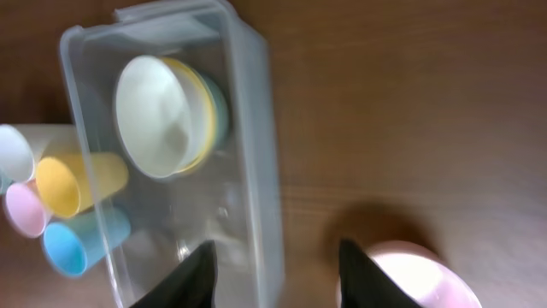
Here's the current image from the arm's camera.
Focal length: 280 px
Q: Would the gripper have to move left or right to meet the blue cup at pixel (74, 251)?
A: left
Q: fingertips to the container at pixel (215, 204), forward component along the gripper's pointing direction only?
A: 23.3cm
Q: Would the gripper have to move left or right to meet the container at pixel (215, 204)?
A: left
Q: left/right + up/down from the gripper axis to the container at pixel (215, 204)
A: 7.5cm to the left, 14.4cm down
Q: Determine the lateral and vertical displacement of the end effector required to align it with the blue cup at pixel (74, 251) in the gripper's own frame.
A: 27.8cm to the left, 21.6cm down
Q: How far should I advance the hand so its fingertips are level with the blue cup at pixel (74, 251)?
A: 22.0cm
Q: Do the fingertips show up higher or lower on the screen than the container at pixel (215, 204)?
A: lower
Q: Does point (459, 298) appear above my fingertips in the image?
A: no
